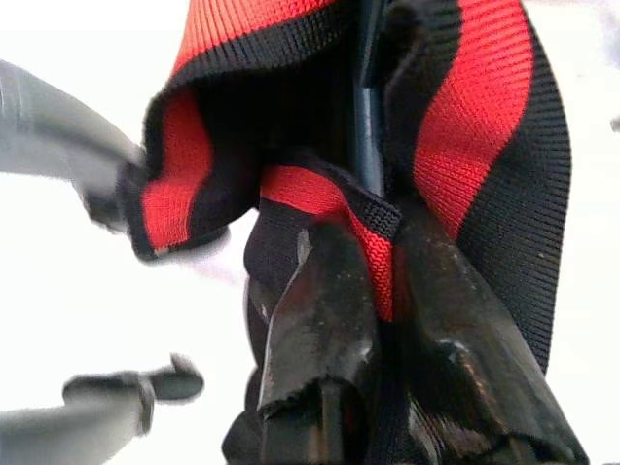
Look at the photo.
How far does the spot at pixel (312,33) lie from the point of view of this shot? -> Close to 7.1 cm.
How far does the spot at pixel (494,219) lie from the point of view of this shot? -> Close to 7.9 cm.
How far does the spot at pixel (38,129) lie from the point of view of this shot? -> Close to 30.6 cm.
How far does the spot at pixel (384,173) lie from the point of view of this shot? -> Close to 8.3 cm.
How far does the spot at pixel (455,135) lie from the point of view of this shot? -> Close to 7.3 cm.
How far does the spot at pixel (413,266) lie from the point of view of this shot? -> Close to 6.5 cm.
